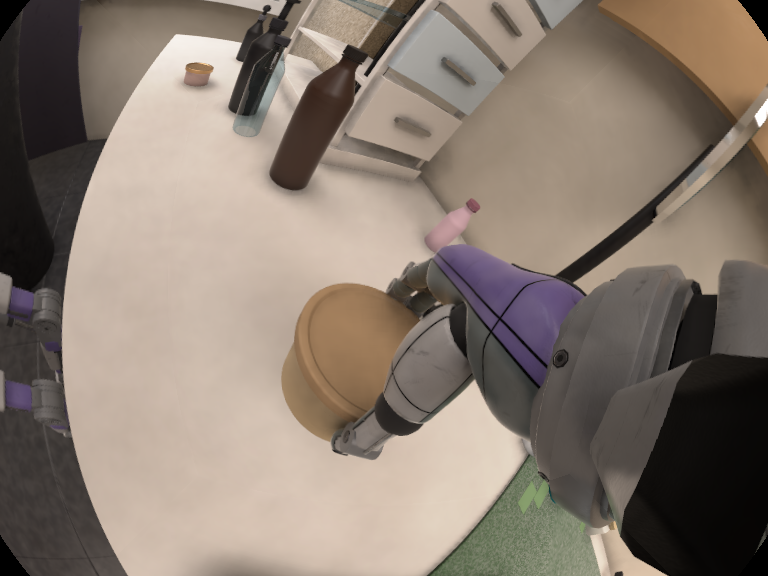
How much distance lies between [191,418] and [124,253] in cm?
19.4

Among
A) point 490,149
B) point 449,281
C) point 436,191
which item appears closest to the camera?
point 449,281

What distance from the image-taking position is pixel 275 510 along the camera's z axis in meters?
0.18

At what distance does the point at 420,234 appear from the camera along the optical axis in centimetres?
55.4

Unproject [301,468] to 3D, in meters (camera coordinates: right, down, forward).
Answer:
(-0.078, 0.170, 0.213)

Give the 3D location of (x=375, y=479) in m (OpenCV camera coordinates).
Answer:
(-0.009, 0.203, 0.243)

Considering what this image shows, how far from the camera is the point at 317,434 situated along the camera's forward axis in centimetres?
15.9

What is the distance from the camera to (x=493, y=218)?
59.5 centimetres

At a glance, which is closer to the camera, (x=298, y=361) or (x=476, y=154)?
(x=298, y=361)

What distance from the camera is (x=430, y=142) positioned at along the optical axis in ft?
1.81

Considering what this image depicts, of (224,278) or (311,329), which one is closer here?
(311,329)

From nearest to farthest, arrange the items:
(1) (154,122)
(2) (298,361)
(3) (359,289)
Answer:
(2) (298,361) < (3) (359,289) < (1) (154,122)

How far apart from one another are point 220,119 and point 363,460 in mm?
617

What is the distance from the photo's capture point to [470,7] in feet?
0.86

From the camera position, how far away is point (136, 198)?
24.0 centimetres

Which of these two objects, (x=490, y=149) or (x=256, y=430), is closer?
(x=256, y=430)

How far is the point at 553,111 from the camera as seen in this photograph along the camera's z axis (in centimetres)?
43.5

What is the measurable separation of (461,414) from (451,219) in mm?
336

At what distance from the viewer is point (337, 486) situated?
219 millimetres

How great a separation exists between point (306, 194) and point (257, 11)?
1.54m

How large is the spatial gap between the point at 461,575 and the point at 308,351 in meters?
0.36

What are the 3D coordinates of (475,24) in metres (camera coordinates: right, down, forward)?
(0.155, -0.447, 0.295)

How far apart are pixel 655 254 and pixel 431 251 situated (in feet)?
1.52
